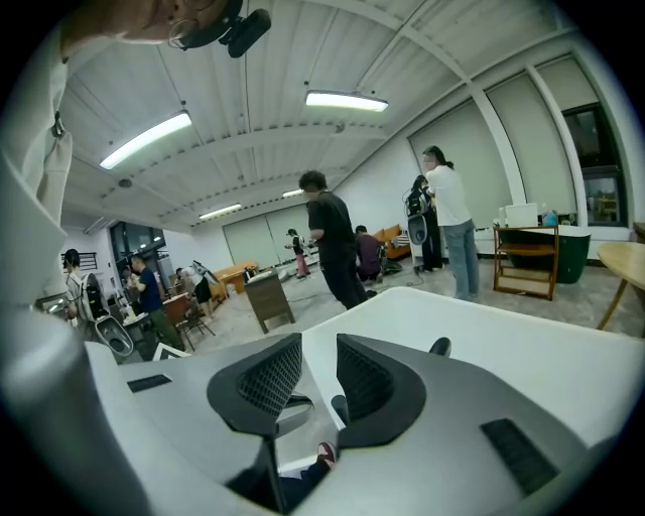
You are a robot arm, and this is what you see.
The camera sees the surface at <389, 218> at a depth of 3.6 m.
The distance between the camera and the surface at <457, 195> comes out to 1.0 m.
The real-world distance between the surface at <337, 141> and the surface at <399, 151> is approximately 1.4 m.
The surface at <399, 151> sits 2.7 m from the camera.
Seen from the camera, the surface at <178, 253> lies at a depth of 4.1 m.
